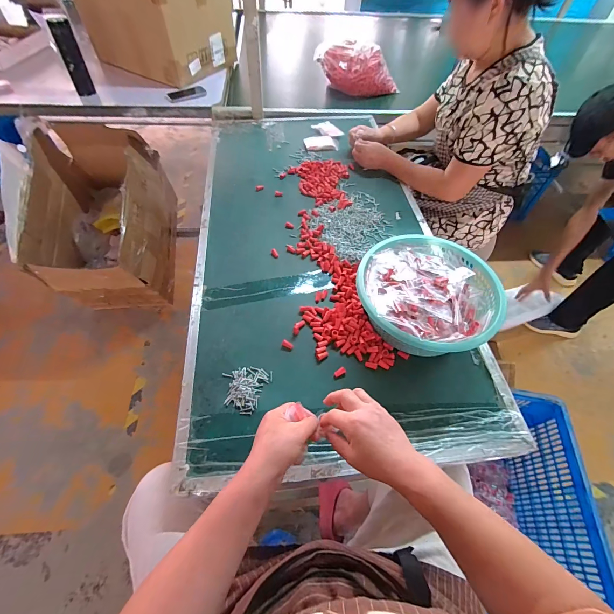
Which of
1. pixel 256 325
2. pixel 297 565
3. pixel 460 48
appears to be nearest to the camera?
pixel 297 565

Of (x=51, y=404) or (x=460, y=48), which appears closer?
(x=460, y=48)

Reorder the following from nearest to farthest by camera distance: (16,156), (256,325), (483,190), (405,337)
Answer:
1. (405,337)
2. (256,325)
3. (483,190)
4. (16,156)

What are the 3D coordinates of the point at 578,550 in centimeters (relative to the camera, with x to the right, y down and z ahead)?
(74.6, 66.9, 87.1)

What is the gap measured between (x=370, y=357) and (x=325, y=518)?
0.576 metres

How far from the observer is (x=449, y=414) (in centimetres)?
55.5

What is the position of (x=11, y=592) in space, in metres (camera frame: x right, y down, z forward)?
(-0.901, 0.870, 0.964)

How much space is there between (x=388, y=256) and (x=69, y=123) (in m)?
1.502

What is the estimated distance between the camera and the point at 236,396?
0.564 m

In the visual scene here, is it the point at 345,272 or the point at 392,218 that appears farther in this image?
the point at 392,218

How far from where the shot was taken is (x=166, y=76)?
4.150 feet

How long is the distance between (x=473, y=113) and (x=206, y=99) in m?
1.012

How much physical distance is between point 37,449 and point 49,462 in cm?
7.7

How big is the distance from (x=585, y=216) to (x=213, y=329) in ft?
5.156

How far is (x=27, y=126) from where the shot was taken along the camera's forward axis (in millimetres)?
1207

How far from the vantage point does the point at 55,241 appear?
129.0cm

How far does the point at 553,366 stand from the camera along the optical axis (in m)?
1.545

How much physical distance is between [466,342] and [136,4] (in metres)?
1.586

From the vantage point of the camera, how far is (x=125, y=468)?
115.4cm

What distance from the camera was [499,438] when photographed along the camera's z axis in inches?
21.39

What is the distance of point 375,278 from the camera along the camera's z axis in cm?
63.0

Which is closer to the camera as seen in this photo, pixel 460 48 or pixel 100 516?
pixel 460 48

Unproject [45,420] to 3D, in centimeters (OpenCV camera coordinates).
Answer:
(-104.6, 45.4, 126.6)
